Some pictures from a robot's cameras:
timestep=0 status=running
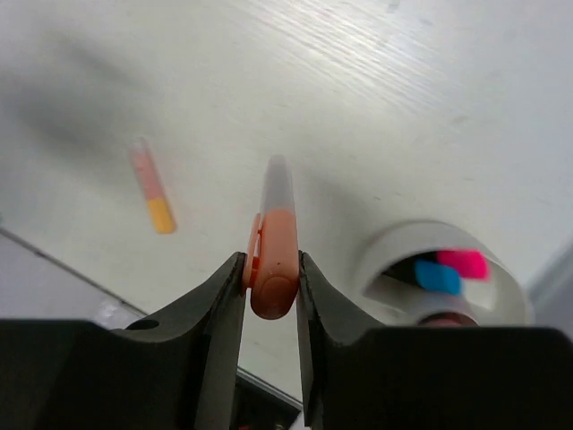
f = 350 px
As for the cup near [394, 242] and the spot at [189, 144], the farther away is the spot at [189, 144].
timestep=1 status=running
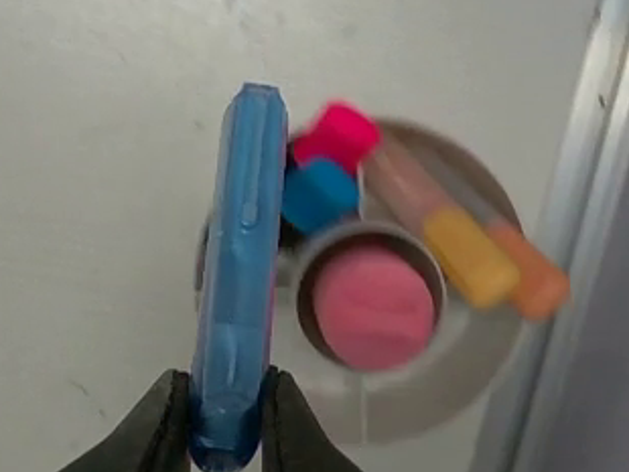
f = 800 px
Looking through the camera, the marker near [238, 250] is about 13.8 centimetres away.
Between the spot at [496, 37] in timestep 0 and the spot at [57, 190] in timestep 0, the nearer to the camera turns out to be the spot at [496, 37] in timestep 0.
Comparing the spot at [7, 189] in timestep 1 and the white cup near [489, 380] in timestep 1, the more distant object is the spot at [7, 189] in timestep 1.
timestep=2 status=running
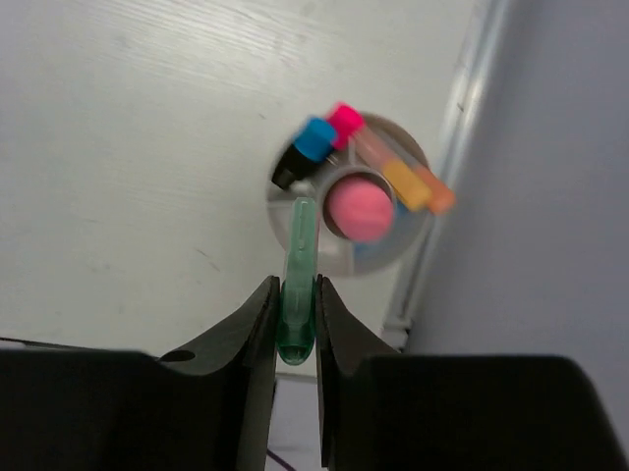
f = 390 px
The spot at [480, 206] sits 42.5 centimetres from the camera.
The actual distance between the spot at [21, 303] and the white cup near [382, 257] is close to 39.7 centimetres.
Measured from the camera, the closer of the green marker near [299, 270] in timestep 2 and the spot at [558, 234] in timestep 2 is the green marker near [299, 270] in timestep 2.
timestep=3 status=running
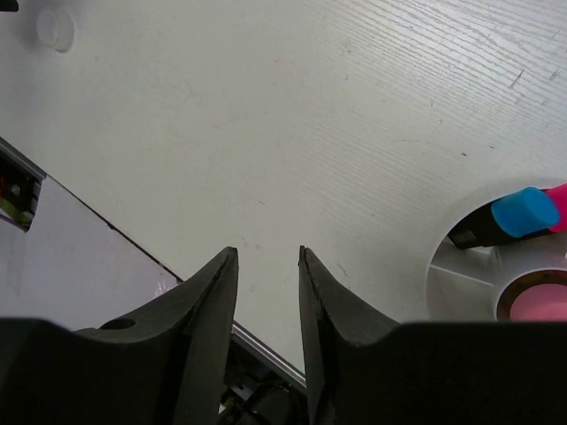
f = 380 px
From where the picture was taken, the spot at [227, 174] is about 43.6 centimetres away.
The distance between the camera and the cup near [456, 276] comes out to 26.3 centimetres.
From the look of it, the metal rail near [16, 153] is 60.9 centimetres from the camera.
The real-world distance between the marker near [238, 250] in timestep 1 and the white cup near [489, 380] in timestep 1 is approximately 24.9 centimetres.
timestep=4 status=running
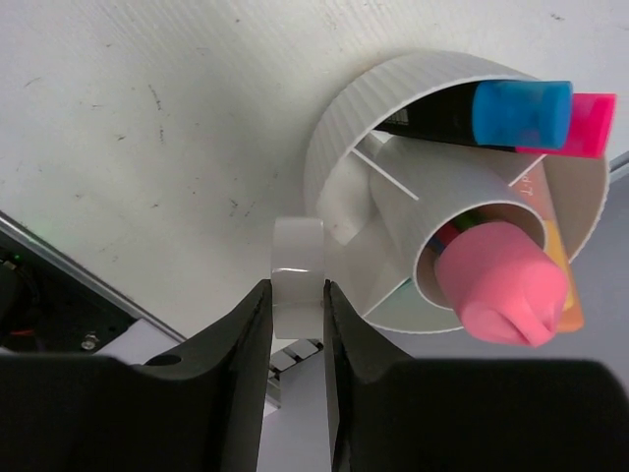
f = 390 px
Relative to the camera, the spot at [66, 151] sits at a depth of 24.5 centimetres.
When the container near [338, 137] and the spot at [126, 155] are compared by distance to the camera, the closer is the container near [338, 137].
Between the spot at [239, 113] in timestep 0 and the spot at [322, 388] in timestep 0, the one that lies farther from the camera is the spot at [239, 113] in timestep 0.
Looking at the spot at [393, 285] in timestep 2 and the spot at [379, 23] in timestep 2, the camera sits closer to the spot at [379, 23] in timestep 2.
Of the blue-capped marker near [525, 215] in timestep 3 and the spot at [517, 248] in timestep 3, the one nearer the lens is the blue-capped marker near [525, 215] in timestep 3.
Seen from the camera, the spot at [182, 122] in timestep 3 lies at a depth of 45.1 centimetres.
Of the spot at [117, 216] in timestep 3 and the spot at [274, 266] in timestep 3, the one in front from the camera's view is the spot at [274, 266] in timestep 3.
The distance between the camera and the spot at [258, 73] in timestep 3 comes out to 39.6 centimetres.
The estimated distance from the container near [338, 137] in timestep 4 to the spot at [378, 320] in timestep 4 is 10.9 centimetres.
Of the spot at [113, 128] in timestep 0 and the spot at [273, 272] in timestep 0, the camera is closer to the spot at [273, 272] in timestep 0.
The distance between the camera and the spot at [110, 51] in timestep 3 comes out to 48.0 centimetres.
